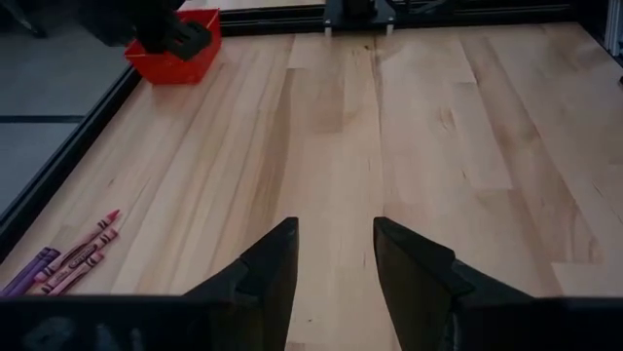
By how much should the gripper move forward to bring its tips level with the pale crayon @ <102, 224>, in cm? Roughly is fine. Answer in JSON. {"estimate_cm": 20}
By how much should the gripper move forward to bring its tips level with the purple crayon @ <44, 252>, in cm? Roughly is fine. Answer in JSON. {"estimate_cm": 17}
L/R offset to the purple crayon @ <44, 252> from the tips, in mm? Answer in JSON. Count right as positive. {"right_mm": -284}
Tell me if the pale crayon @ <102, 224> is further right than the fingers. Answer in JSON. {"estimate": false}
